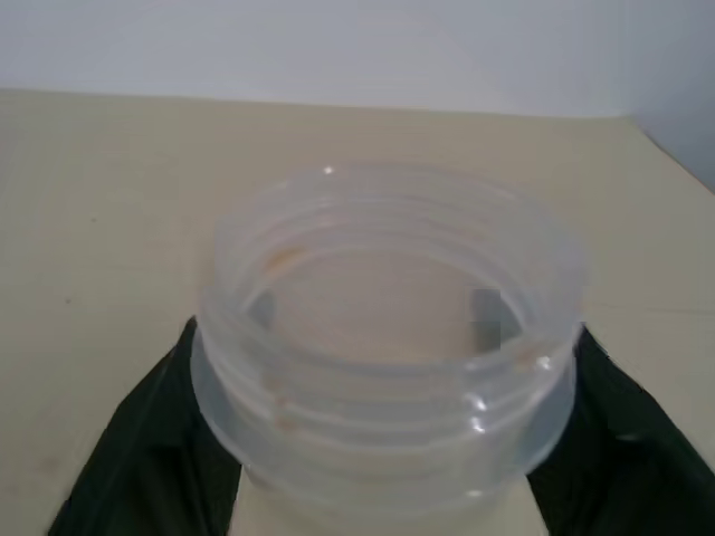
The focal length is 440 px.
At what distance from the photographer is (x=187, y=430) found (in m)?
0.063

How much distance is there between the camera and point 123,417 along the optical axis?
6.5cm

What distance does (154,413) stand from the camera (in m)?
0.065

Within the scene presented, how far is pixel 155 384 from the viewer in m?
0.070

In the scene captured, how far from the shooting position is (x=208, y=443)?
0.068 metres

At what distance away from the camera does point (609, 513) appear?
6.6 cm
